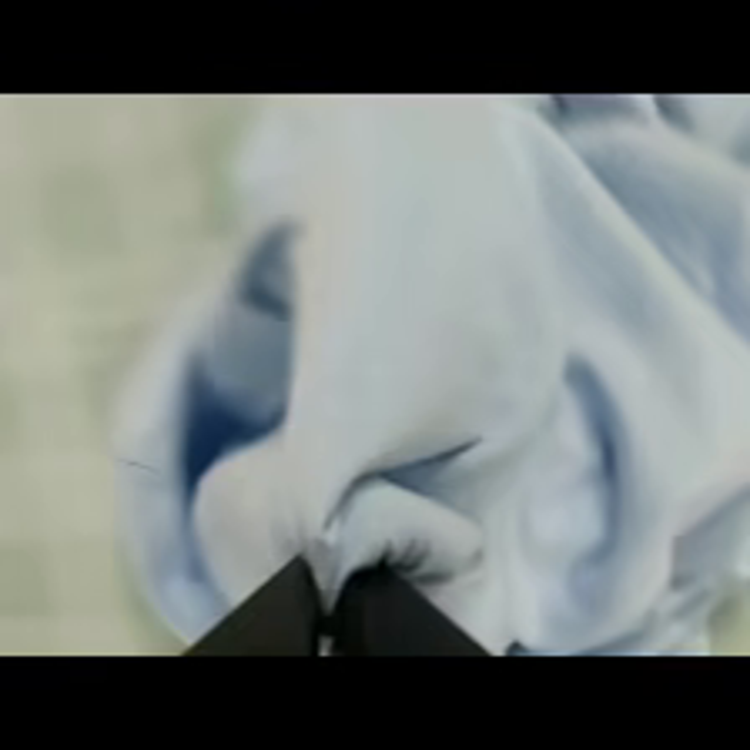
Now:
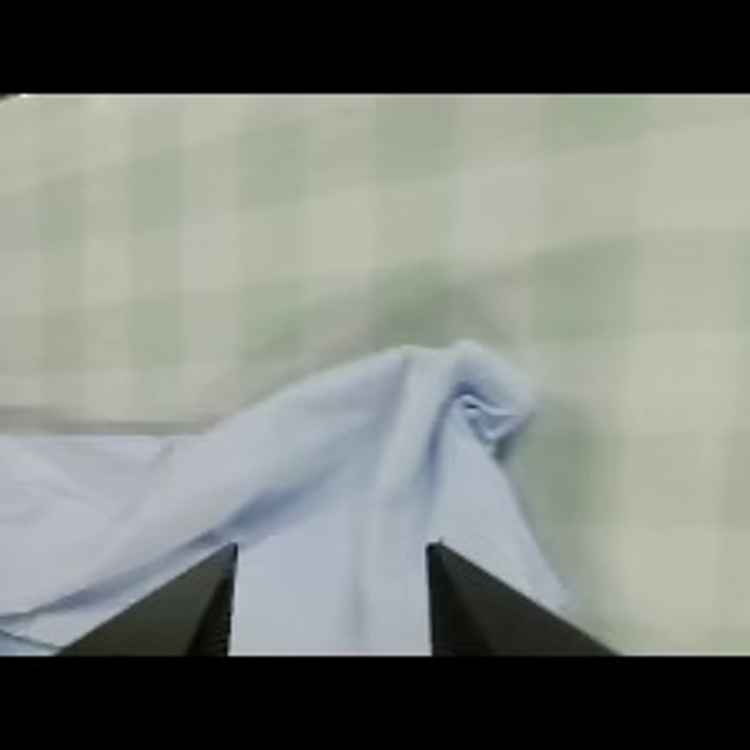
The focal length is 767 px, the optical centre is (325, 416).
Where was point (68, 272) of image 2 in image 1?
out of view
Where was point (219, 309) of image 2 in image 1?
out of view
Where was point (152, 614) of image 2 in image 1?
on the gripper
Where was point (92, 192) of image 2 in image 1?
out of view
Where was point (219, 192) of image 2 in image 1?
out of view
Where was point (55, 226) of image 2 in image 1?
out of view
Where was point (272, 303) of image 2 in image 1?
out of view
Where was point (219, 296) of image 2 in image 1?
out of view
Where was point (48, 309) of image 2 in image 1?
out of view
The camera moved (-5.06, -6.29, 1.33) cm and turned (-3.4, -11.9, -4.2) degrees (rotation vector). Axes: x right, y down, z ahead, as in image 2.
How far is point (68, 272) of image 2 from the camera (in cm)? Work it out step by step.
Match in image 1: out of view, so can't triangulate
Depth ~ 45.7 cm
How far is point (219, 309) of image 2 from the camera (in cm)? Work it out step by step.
Match in image 1: out of view, so can't triangulate
Depth ~ 40.4 cm
